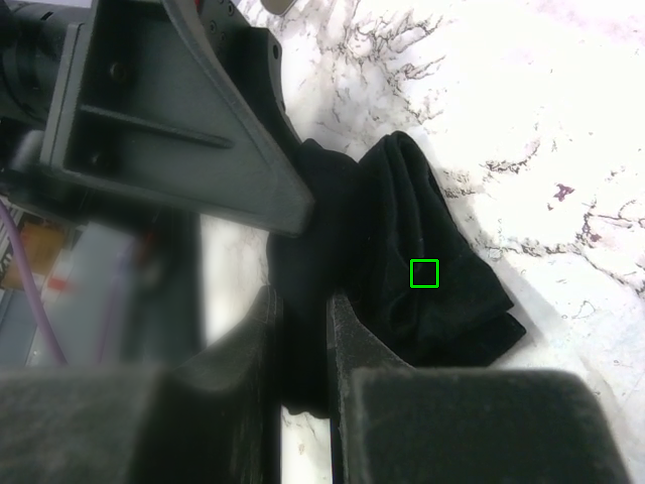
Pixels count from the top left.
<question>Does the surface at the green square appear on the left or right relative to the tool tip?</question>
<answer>Right.</answer>
